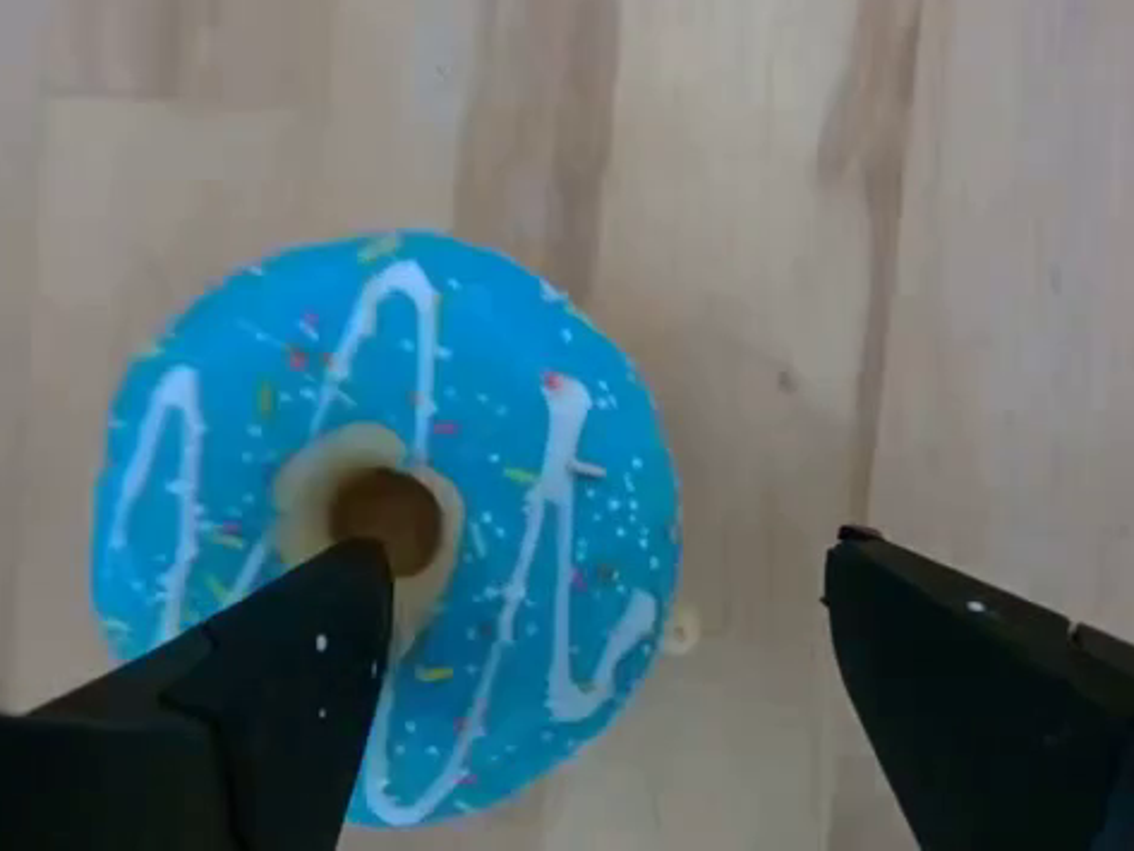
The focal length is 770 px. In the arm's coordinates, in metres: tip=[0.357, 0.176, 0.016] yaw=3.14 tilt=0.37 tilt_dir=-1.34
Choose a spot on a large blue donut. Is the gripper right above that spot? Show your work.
Large blue donut: at (384, 528)
Spot straight below the gripper: (606, 553)
Offset right in the picture ≈ -0.029 m
Offset up in the picture ≈ 0.005 m
Picture right, in the arm's axes = (cos(yaw), sin(yaw)) = (cos(3.14), sin(3.14)) = (-1.000, 0.002)
Picture up, in the arm's axes = (-sin(yaw), cos(yaw)) = (-0.002, -1.000)
Move = offset right · picture right + offset up · picture up = -0.029 · (-1.000, 0.002) + 0.005 · (-0.002, -1.000) = (0.029, -0.005) m
Goal = tip + move = (0.357, 0.176) + (0.029, -0.005) = (0.386, 0.171) m
Distance to move = √(0.029² + (-0.005)²) = 0.029 m
Lined up (within 0.02 m)? 0.029 ≥ 0.02, so no
